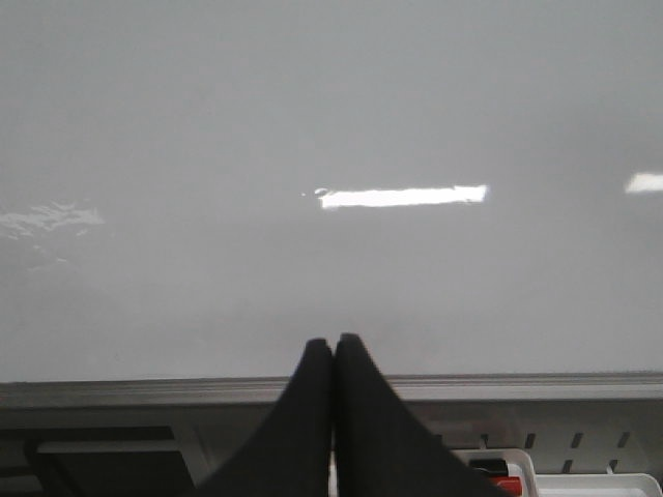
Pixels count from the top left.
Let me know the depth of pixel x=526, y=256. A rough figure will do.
13 inches.
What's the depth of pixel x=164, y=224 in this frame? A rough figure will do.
14 inches.
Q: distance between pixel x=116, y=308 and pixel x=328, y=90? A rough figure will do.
8 inches.
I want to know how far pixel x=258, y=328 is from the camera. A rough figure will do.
14 inches.
